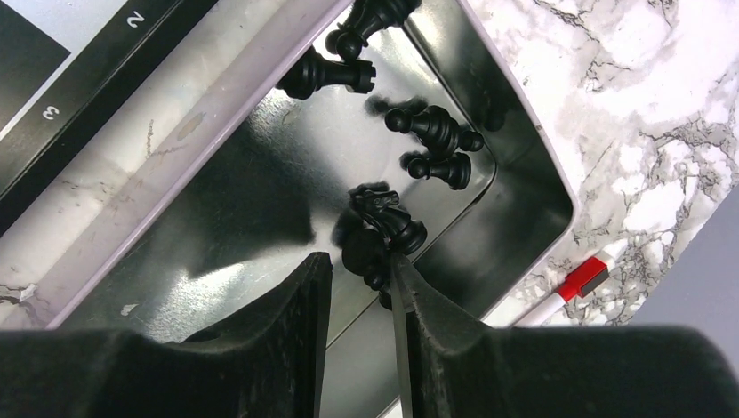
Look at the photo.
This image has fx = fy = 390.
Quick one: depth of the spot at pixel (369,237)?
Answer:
Approximately 6.3 inches.
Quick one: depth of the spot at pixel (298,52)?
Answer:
Approximately 3.1 inches.
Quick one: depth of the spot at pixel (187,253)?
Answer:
Approximately 5.5 inches.
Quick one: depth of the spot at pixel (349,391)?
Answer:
Approximately 6.6 inches.
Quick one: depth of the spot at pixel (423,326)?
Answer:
Approximately 3.0 inches.
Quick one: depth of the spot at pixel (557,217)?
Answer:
Approximately 5.7 inches.
